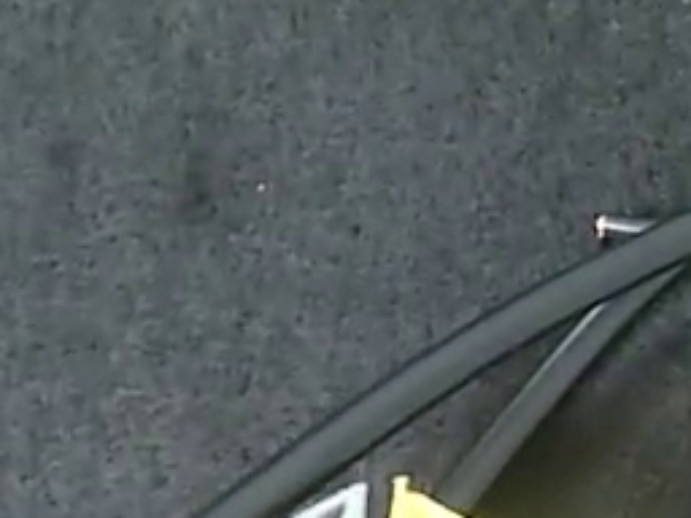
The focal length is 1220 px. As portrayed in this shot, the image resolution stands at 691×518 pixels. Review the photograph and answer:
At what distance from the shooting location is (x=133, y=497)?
0.155m

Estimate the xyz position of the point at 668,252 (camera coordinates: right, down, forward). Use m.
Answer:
(0.038, -0.001, 0.143)

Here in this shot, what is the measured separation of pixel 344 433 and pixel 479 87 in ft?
0.155

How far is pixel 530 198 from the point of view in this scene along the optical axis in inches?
6.04

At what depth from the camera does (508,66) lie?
0.157 m

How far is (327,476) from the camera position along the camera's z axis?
0.484 feet

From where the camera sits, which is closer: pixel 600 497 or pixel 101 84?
pixel 600 497

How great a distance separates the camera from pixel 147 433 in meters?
0.157

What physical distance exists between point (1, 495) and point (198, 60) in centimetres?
6.1

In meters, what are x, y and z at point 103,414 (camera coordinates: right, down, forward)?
(-0.031, 0.020, 0.158)

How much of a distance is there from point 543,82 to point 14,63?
71 mm

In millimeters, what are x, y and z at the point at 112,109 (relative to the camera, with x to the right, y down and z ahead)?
(-31, -20, 166)

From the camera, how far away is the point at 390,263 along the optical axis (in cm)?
15.5

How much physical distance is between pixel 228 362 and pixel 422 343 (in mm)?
25

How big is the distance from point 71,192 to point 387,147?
0.042 metres

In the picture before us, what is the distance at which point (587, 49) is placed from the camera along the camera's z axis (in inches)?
6.13

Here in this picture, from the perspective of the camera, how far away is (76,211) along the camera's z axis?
16.4 centimetres

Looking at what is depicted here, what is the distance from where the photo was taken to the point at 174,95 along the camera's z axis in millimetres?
165

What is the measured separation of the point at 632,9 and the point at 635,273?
3.6 cm
